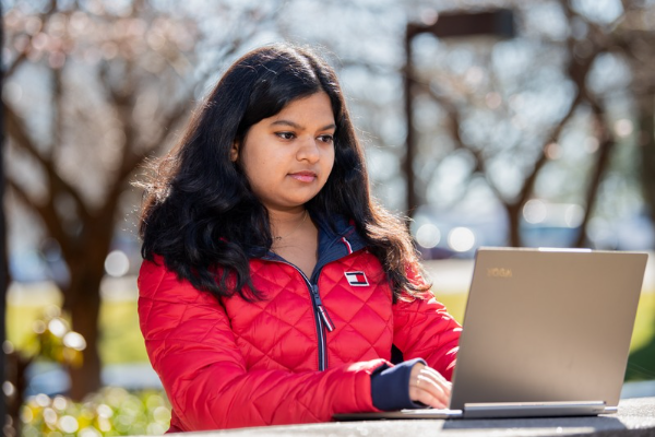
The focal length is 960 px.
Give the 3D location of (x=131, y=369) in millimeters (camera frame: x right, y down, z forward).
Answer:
(-2474, 1909, 12148)

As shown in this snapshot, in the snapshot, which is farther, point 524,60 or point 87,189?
point 87,189

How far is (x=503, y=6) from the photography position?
37.8 ft

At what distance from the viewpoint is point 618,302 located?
2125 millimetres

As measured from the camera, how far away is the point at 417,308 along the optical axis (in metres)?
2.88

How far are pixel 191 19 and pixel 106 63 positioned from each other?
247 centimetres

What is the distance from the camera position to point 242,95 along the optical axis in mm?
2754

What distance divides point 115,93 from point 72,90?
2600 millimetres

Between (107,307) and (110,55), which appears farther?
(107,307)

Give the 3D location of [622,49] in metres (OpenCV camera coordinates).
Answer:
(3.45, -1.97, 11.24)

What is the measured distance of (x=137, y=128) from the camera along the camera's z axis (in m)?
9.14

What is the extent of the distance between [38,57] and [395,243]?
5459 millimetres

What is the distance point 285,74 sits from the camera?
2760 millimetres

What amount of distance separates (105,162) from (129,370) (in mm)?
4972

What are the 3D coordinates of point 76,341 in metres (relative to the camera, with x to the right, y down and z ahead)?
(-1.42, 0.70, 5.47)

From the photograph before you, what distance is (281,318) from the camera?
8.43 ft

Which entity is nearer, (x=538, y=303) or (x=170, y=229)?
(x=538, y=303)

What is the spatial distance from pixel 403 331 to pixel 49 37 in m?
5.51

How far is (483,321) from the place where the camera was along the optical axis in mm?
1998

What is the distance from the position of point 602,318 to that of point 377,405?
0.53 metres

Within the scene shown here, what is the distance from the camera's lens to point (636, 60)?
11.7 metres

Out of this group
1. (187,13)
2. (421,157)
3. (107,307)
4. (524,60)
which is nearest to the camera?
(187,13)

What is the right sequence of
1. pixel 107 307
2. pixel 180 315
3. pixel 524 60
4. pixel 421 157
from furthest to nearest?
1. pixel 421 157
2. pixel 107 307
3. pixel 524 60
4. pixel 180 315
